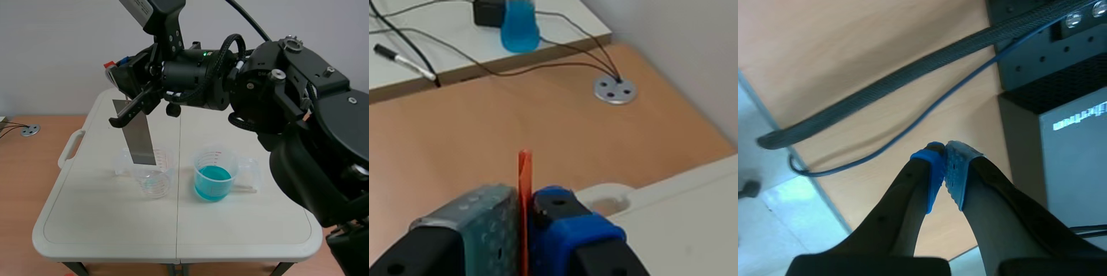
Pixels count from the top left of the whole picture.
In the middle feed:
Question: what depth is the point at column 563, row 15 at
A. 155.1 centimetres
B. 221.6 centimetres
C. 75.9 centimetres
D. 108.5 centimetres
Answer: D

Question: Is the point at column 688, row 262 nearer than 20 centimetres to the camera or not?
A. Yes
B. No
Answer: B

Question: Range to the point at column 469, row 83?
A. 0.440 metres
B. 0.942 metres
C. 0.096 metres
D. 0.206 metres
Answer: B

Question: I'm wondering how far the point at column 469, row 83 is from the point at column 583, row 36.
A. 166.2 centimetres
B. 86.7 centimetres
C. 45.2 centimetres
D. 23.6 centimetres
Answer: D

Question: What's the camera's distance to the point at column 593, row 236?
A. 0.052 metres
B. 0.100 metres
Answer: B

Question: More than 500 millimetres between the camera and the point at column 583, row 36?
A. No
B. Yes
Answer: B

